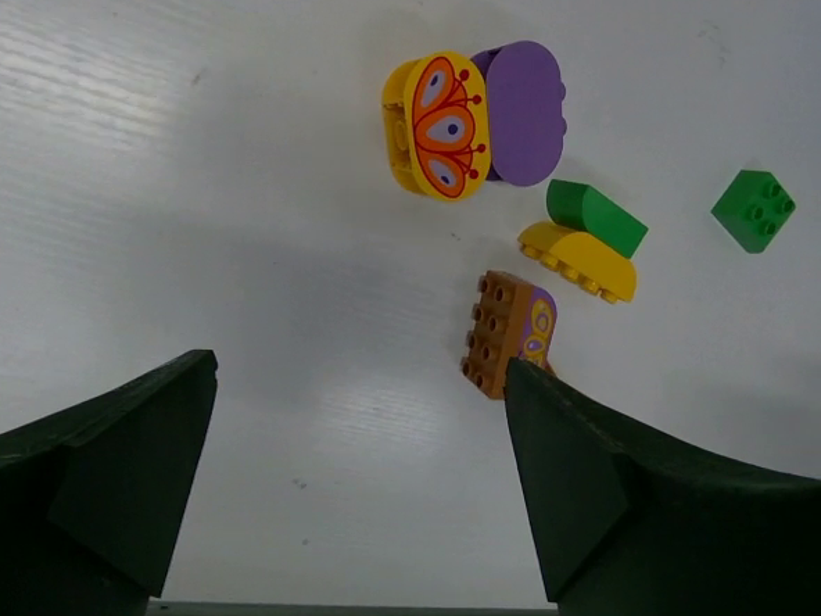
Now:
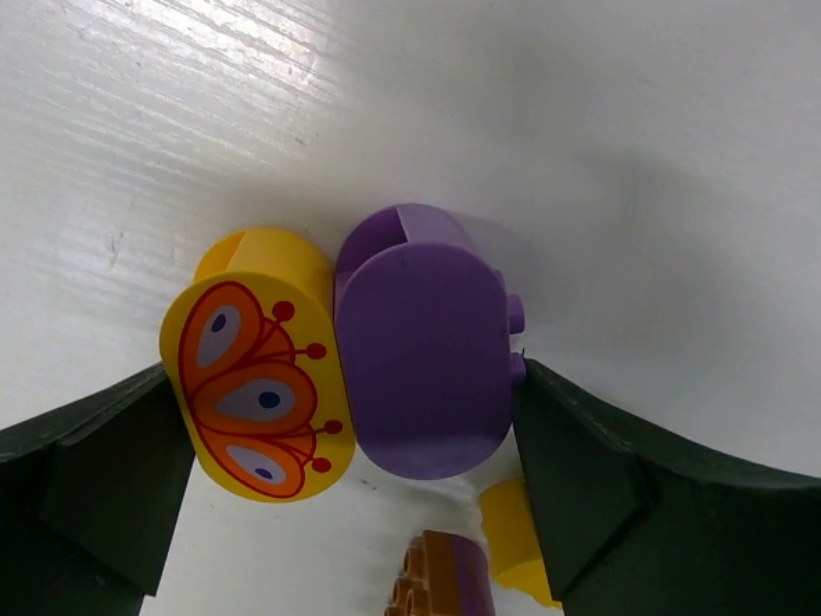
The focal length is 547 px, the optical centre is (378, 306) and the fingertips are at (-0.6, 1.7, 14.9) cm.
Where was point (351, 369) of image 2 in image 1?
[492, 111]
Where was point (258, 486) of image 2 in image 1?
[441, 188]
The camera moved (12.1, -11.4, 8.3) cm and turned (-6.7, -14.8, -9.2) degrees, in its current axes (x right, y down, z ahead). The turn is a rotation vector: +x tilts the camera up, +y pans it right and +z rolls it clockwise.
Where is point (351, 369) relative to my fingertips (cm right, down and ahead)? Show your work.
Same point in image 1: (492, 111)
Lens distortion: small
Without the rotation = (492, 111) rotated by (6.7, 14.8, 9.2) degrees = (704, 47)
Shift in x = 704 - 351 = 353 px
Pixels from centre = 704 - 378 = 326 px
Depth = (focal length * move right - pixels from centre * move ahead) / shift = (547 * 12.1 - 326 * 8.3) / 353 = (6618.7 - 2705.8) / 353 = 3912.9 / 353 = 11.1 cm
Right of the camera = (x - centre x) * depth / focal length = (351 - 378) * 11.1 / 547 = -0.5 cm
Down from the camera = (y - centre y) * depth / focal length = (369 - 306) * 11.1 / 547 = 1.3 cm
From the fingertips = (right, down, depth) - fingertips = (-0.5, 1.3, 11.1) - (-0.6, 1.7, 14.9) = (0.1, -0.4, -3.8) cm
Between the fingers? no
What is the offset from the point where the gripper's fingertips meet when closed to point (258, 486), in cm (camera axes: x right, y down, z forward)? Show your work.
Same point in image 1: (441, 188)
Lens distortion: small
Without the rotation = (441, 188) rotated by (6.7, 14.8, 9.2) degrees = (623, 133)
Shift in x = 623 - 258 = 365 px
Pixels from centre = 623 - 378 = 245 px
Depth = (focal length * move right - pixels from centre * move ahead) / shift = (547 * 12.1 - 245 * 8.3) / 365 = (6618.7 - 2033.5) / 365 = 4585.2 / 365 = 12.6 cm
Right of the camera = (x - centre x) * depth / focal length = (258 - 378) * 12.6 / 547 = -2.8 cm
Down from the camera = (y - centre y) * depth / focal length = (486 - 306) * 12.6 / 547 = 4.1 cm
From the fingertips = (right, down, depth) - fingertips = (-2.8, 4.1, 12.6) - (-0.6, 1.7, 14.9) = (-2.2, 2.4, -2.3) cm
Between the fingers? maybe
